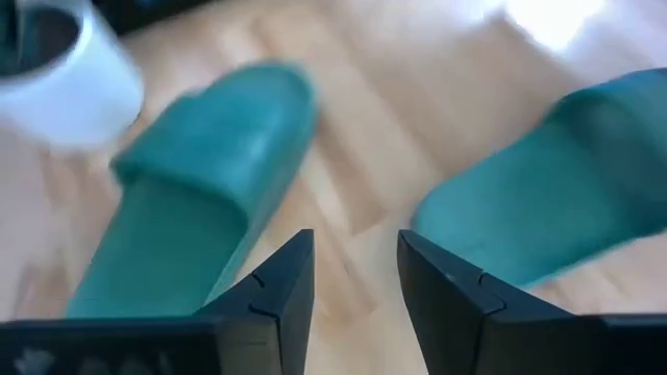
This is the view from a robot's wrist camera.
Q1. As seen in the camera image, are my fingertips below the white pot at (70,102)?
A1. yes

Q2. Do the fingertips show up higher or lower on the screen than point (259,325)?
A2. higher

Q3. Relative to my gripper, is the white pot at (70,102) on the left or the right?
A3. left

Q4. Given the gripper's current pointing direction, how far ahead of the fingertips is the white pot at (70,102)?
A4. about 152 millimetres

